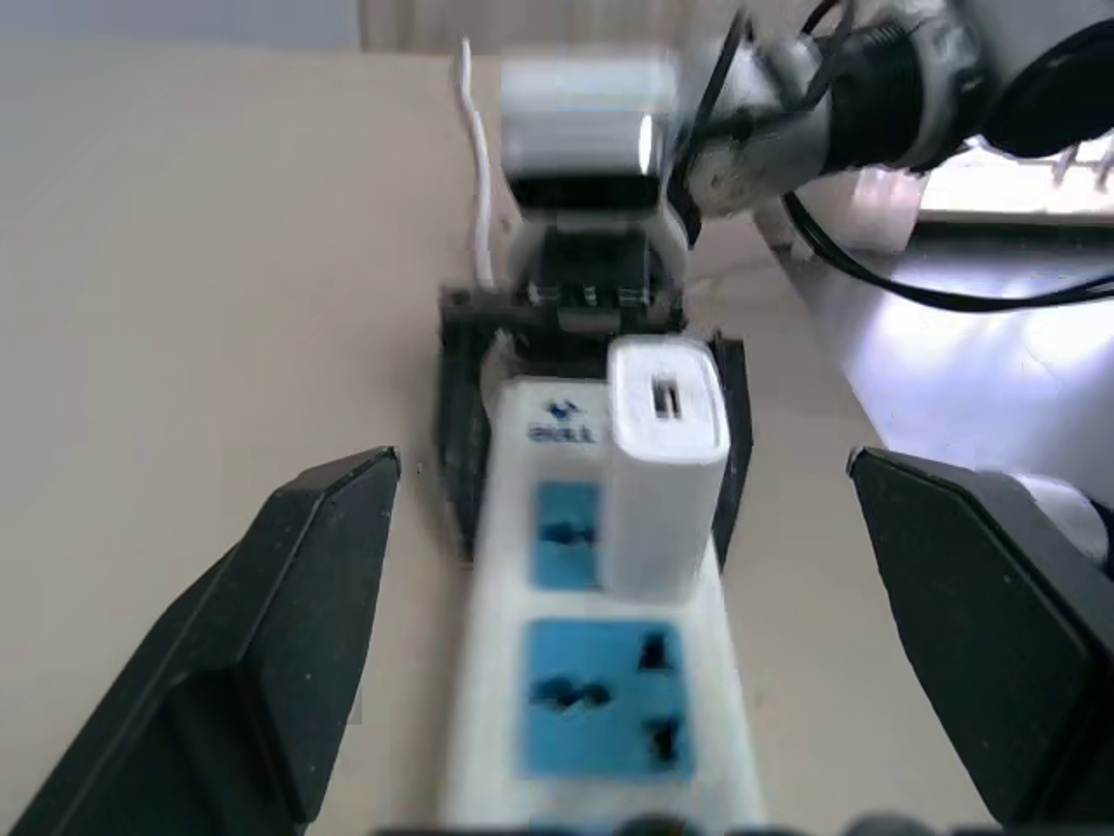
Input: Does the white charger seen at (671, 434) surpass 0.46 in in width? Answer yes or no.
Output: Yes
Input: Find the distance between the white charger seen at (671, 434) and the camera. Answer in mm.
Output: The depth is 134 mm.
